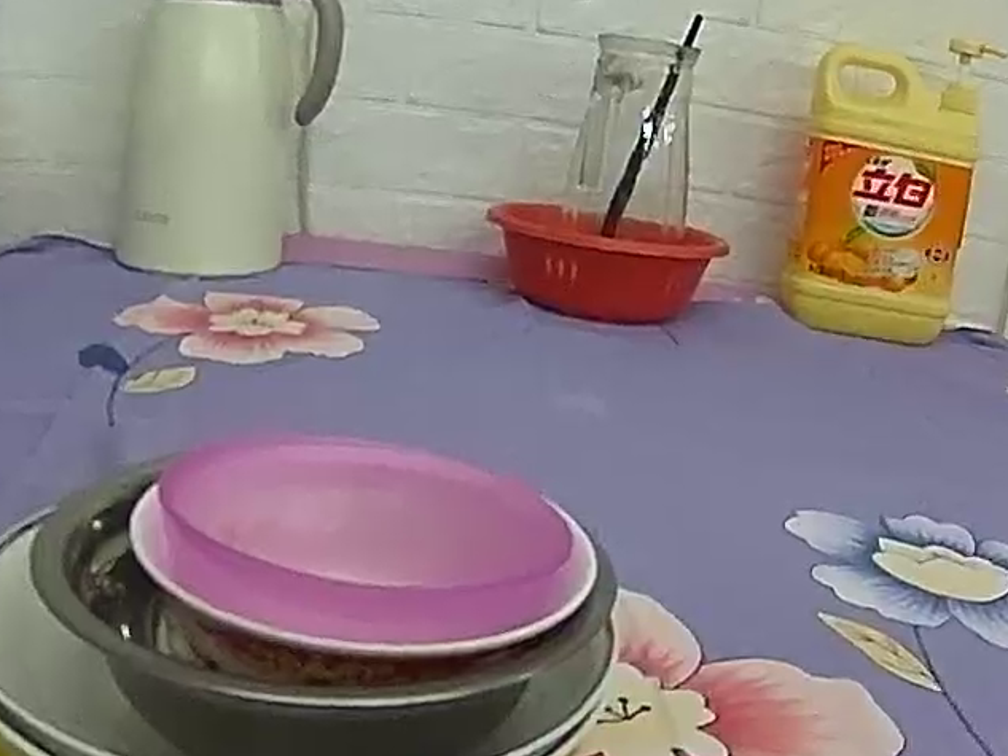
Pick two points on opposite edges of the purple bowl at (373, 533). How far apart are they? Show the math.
True size ≈ 11.0 cm
Edge pixels: (135, 529), (594, 562)
Size in pixels = √((594 − 135)² + (562 − 529)²) = 460 px
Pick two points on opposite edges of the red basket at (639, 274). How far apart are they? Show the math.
True size ≈ 14.6 cm
Edge pixels: (505, 249), (699, 283)
Size in pixels = √((699 − 505)² + (283 − 249)²) = 197 px
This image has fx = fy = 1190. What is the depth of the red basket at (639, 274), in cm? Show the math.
Depth = focal length × true size / size in pixels = 1190 × 14.6 / 197 = 88.2 cm
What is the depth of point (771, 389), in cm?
73.6
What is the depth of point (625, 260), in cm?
83.1
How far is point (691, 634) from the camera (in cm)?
41.2
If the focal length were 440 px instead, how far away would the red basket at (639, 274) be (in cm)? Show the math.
Depth = focal length × true size / size in pixels = 440 × 14.6 / 197 = 32.6 cm
